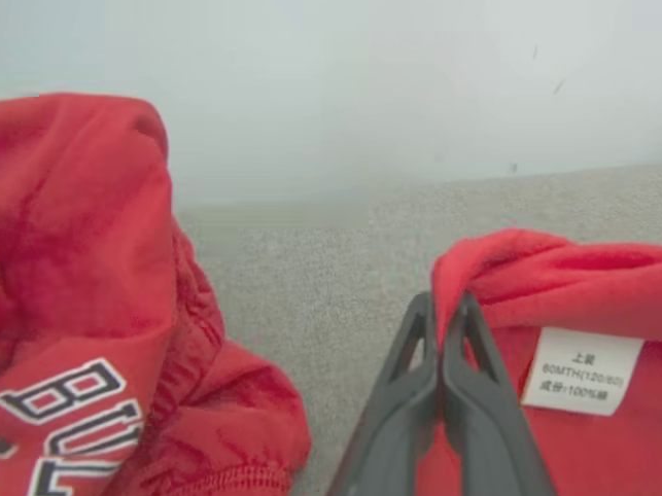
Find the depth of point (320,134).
Point (320,134) has a depth from the camera of 0.463 m.

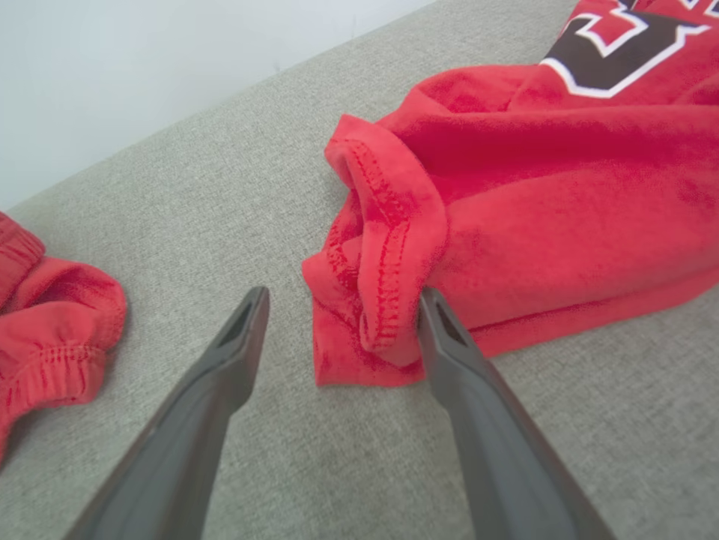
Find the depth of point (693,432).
Point (693,432) has a depth from the camera of 0.098 m.

